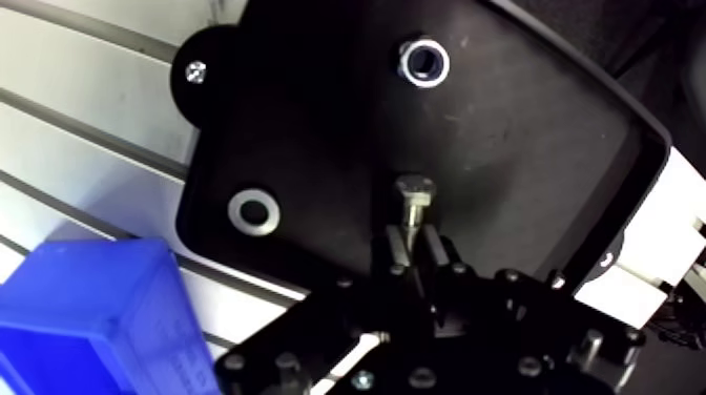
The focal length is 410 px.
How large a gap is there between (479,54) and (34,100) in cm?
20.9

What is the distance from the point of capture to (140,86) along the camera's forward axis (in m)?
0.156

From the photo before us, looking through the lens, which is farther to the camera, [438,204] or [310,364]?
[438,204]

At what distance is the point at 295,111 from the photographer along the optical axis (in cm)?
15.7

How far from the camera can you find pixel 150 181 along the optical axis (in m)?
0.177

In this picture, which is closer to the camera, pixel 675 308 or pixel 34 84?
pixel 34 84

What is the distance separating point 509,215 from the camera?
0.179 meters

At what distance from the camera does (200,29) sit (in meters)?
0.137

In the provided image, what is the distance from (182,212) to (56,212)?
94 mm

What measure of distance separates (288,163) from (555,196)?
0.413ft

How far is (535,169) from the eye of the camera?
168 mm

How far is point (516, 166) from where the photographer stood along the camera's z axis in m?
0.167

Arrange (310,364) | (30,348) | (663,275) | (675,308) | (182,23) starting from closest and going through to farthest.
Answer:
1. (310,364)
2. (182,23)
3. (30,348)
4. (663,275)
5. (675,308)

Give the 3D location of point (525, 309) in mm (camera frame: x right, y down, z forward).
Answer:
(60, 35, 117)

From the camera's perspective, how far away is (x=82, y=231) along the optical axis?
19.0 cm

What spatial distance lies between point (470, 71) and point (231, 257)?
0.130 m

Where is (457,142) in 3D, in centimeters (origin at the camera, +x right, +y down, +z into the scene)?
(5.0, -2.5, 16.3)

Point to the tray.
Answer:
(524, 158)
